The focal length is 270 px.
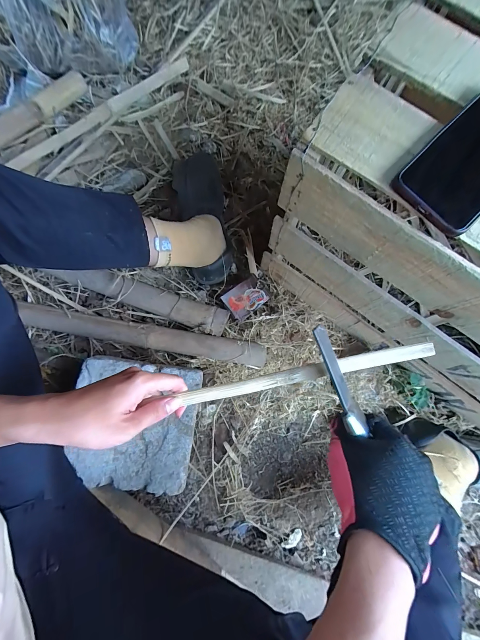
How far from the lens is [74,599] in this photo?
0.970ft

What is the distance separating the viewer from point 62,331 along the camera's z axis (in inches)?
20.94

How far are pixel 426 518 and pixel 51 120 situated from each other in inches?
35.39

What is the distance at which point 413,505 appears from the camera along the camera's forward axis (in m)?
0.234

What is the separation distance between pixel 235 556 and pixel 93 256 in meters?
0.559

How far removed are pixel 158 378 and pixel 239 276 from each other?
376mm

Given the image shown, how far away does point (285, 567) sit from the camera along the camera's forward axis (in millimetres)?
480

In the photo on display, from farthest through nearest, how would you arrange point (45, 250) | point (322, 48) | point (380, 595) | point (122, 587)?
point (322, 48), point (45, 250), point (122, 587), point (380, 595)

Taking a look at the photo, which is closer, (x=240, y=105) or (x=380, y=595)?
(x=380, y=595)

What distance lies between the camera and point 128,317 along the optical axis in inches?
22.07

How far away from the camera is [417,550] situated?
218mm

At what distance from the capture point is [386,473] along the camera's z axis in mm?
245

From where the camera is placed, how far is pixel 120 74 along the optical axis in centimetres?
63.8

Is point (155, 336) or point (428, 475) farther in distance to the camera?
point (155, 336)

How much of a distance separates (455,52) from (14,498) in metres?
0.660

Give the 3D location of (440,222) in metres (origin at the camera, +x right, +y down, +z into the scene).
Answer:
(0.178, -0.087, 0.240)

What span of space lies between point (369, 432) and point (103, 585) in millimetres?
347

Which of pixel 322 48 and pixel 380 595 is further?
pixel 322 48

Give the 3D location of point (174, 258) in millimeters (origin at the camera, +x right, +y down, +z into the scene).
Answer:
(-123, -115, 509)

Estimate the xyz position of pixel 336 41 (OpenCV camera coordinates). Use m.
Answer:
(0.239, -0.688, 0.667)

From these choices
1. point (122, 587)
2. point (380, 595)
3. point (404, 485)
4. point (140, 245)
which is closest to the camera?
point (380, 595)

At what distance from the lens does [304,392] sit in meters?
0.535

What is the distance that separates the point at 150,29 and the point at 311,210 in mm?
725
